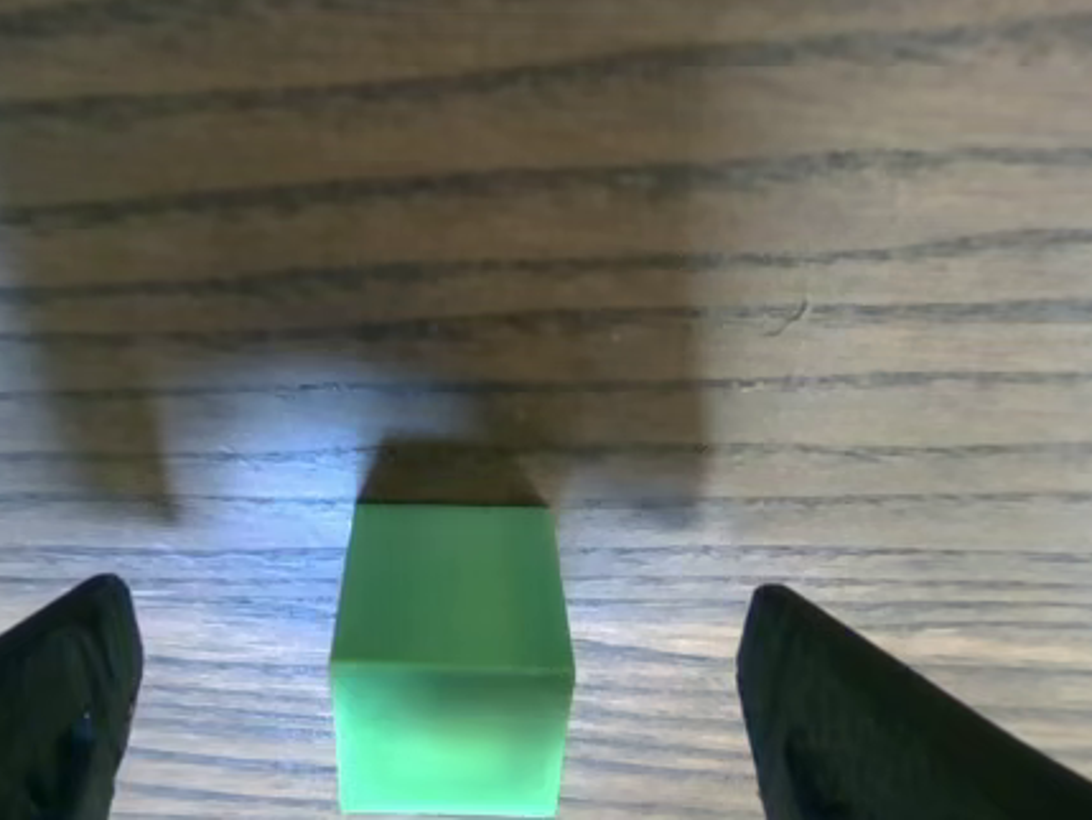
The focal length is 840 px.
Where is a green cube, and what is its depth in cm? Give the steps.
Pixel: (451, 653)
Edges: (332, 657), (571, 663)
Apparent size = √((571 - 332)² + (663 - 657)²) = 239 px
Real size ≈ 2.5 cm
Distance from the camera = focal length · real size / apparent size = 840 · 2.5 / 239 = 8.8 cm
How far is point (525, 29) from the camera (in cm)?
8.2
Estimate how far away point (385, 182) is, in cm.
8.9
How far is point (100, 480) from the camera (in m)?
0.11
